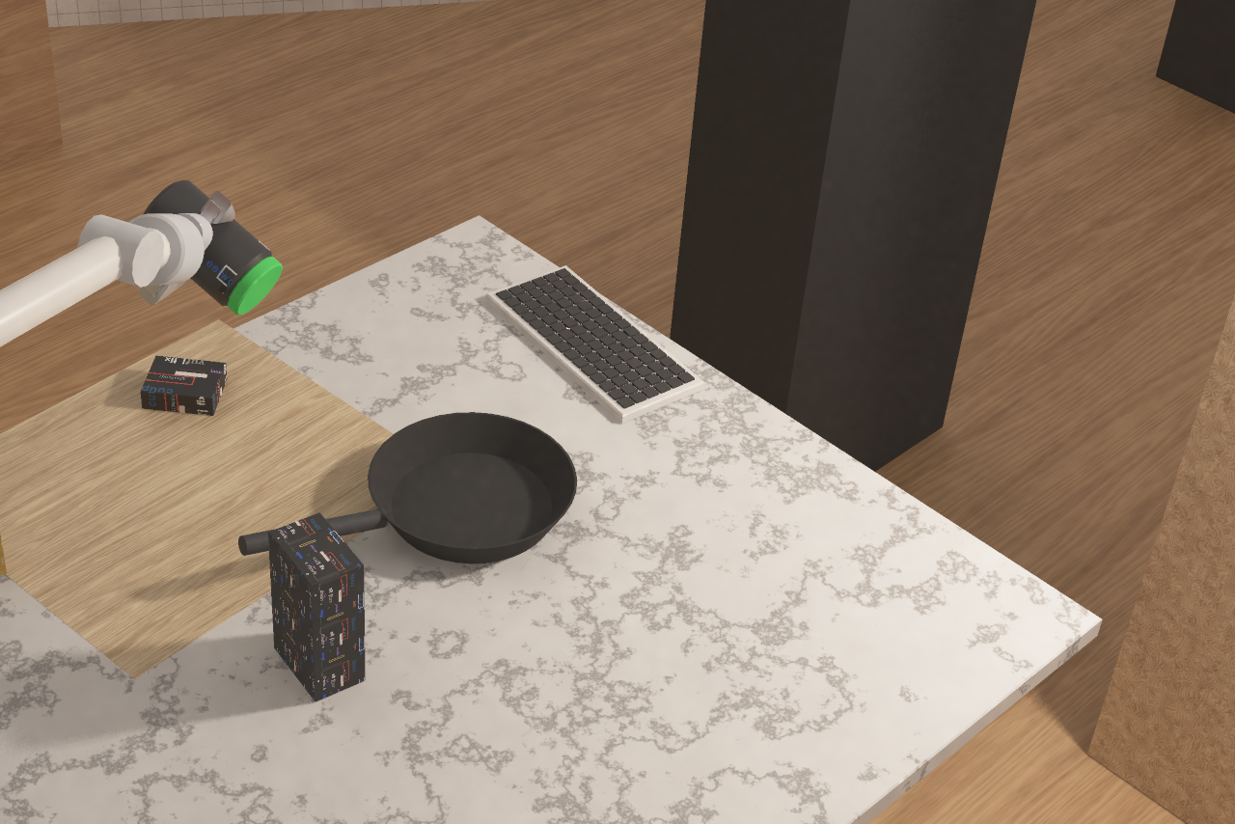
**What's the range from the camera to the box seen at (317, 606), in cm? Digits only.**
200

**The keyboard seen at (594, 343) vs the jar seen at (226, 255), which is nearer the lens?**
jar

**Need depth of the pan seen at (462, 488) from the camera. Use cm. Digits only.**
235

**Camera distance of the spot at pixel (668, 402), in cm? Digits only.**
250

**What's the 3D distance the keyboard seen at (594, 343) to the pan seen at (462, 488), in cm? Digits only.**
32

